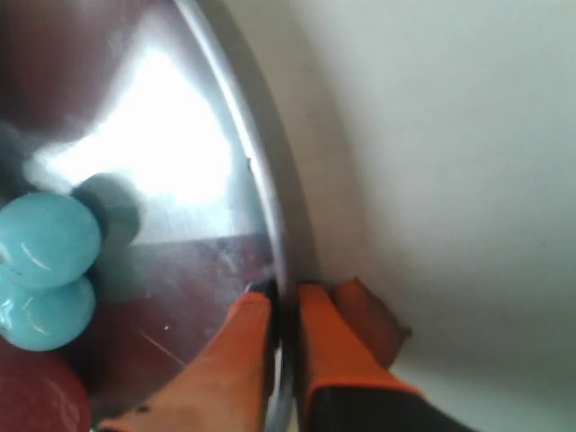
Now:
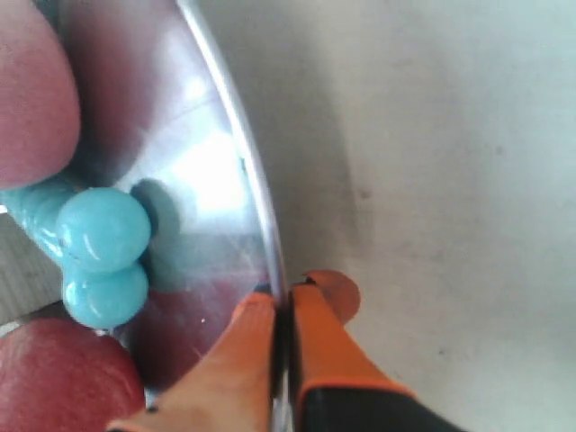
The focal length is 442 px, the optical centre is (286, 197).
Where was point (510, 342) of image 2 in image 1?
out of view
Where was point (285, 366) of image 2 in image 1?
on the gripper
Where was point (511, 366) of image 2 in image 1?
out of view
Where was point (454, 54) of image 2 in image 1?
out of view
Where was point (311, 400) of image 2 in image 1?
on the gripper
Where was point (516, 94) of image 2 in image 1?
out of view
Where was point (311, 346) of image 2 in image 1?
on the gripper
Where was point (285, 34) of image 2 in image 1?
out of view
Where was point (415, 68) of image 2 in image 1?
out of view
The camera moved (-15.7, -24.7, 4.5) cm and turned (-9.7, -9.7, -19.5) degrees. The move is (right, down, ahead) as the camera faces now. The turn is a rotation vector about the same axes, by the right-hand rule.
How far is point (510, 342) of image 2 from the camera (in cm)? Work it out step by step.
Match in image 1: out of view, so can't triangulate
Depth: about 12.4 cm
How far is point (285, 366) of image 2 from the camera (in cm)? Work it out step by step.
Match in image 1: it moves with the camera, so can't triangulate
Depth: about 10.9 cm
